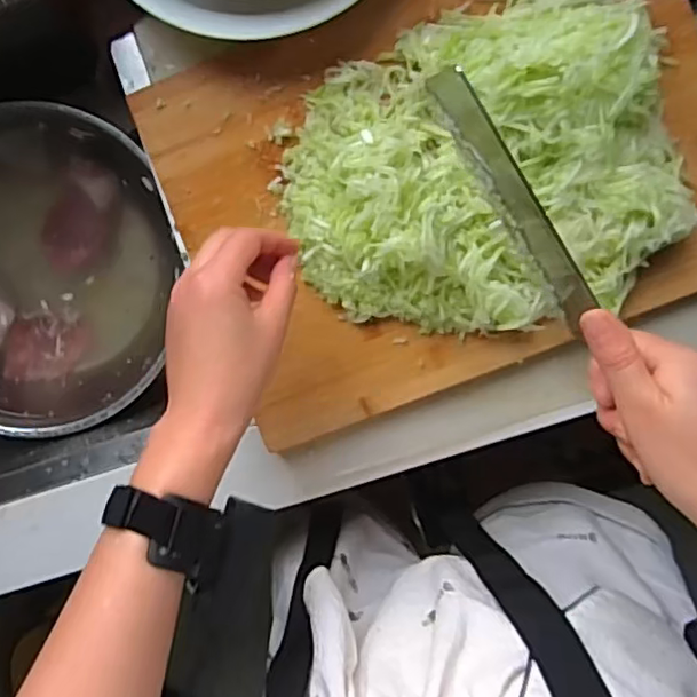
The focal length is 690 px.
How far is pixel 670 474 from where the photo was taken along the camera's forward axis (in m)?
0.37

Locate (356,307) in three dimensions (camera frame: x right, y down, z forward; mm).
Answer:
(3, -32, 509)

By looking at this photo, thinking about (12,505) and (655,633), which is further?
(12,505)

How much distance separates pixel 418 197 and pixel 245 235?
0.487 ft

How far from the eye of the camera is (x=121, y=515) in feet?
1.14

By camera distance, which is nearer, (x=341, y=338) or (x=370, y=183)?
(x=370, y=183)

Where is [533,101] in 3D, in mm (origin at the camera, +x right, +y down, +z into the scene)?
(120, -166, 465)

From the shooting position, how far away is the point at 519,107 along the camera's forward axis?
471 mm

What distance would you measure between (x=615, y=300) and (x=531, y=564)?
0.22 metres

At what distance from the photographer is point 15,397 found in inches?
25.59

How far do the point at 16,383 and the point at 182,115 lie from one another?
334mm

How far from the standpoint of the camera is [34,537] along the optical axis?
0.55 metres

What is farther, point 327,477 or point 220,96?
point 327,477

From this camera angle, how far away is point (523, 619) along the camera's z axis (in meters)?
0.45

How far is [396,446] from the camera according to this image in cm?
56.2

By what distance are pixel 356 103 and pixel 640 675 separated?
39.9 cm

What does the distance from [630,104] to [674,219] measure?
0.274 feet

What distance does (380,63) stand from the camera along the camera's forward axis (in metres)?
0.49

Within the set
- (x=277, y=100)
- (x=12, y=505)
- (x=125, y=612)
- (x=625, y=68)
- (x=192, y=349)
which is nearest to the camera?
(x=125, y=612)

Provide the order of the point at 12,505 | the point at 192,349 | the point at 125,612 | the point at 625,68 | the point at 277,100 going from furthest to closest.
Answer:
the point at 12,505, the point at 277,100, the point at 625,68, the point at 192,349, the point at 125,612

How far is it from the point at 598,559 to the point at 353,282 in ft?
0.98

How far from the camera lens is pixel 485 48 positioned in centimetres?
47.4

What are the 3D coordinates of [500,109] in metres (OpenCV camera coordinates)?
(0.101, -0.165, 0.476)
